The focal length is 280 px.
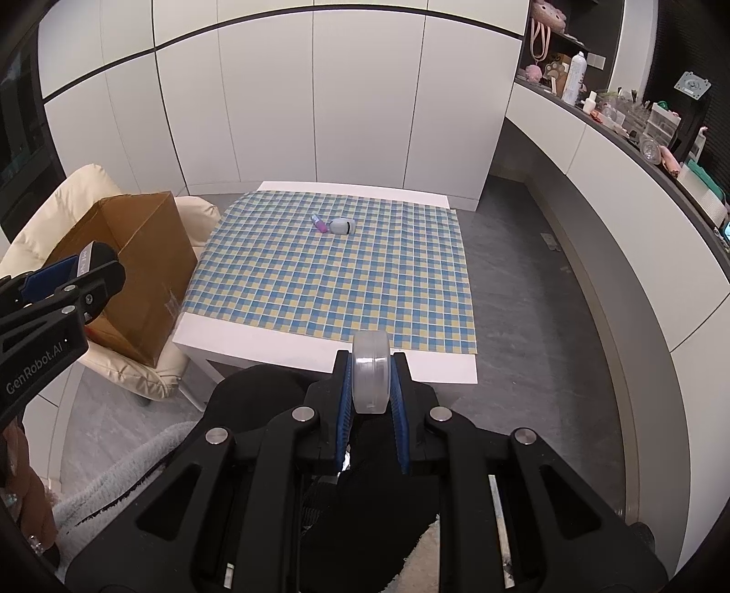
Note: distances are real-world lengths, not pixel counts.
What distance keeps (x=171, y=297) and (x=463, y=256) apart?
642 mm

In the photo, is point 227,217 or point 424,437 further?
point 227,217

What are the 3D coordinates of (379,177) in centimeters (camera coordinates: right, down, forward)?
(6.8, -59.1, 141.5)

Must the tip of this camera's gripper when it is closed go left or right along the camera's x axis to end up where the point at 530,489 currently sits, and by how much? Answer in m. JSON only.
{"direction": "right", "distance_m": 0.036}

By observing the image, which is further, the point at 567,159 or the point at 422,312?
the point at 567,159

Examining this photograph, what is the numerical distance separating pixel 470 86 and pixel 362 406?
1.37 metres

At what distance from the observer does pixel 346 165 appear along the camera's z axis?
1377 mm

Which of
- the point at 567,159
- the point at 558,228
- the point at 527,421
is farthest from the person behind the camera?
the point at 558,228

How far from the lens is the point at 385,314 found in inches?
19.71

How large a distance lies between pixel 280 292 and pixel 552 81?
3.942ft

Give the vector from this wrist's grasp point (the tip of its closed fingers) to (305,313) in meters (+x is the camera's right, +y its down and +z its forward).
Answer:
(-0.109, 0.008, 0.362)

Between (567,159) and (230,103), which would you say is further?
(230,103)

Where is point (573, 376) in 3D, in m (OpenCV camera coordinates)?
(0.856, 0.362, 0.895)

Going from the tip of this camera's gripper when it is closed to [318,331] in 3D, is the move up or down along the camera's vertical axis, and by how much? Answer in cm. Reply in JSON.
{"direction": "down", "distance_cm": 3.7}

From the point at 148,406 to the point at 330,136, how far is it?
1428 mm

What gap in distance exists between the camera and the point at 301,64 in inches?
37.15

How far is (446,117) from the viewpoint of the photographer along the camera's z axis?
3.663 ft

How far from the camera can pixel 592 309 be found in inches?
43.31

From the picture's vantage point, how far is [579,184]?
598mm

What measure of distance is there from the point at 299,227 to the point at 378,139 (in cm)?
87.3

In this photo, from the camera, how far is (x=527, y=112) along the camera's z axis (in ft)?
2.76

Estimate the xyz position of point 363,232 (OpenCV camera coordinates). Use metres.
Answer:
(-0.007, -0.128, 0.637)

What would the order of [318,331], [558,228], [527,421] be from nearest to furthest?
[318,331], [527,421], [558,228]

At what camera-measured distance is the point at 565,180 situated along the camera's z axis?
4.432 feet

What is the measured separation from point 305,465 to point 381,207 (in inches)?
27.17

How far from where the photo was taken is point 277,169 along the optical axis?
1403mm

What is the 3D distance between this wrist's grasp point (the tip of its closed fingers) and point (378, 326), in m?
0.36
